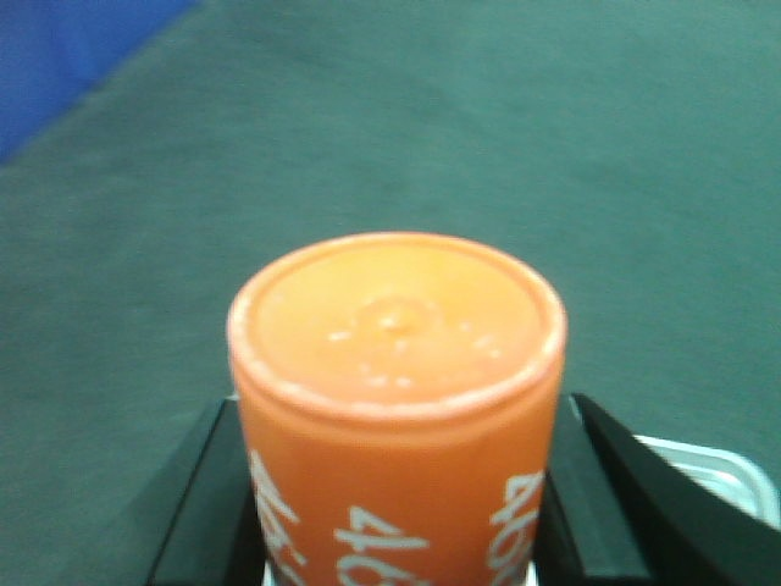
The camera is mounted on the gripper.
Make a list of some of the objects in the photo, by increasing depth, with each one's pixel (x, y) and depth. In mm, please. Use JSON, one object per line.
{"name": "clear plastic container", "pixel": [732, 477], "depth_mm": 264}
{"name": "blue plastic bin", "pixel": [53, 51], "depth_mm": 444}

